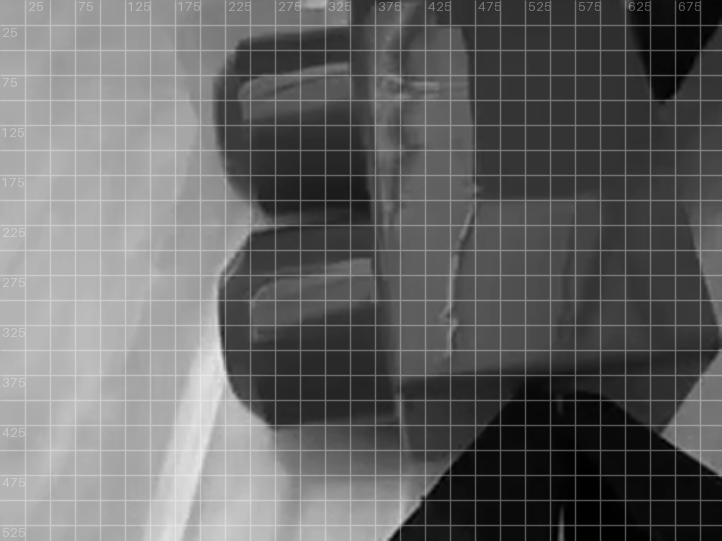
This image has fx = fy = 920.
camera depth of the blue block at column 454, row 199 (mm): 105
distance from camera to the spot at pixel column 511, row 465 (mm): 82
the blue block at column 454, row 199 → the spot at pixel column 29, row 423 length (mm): 70
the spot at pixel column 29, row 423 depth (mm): 133
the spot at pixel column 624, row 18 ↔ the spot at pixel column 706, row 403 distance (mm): 56
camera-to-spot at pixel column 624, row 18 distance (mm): 116
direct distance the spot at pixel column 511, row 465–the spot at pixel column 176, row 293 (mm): 74
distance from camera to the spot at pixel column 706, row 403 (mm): 128
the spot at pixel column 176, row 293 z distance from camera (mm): 141
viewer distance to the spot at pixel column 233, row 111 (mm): 127
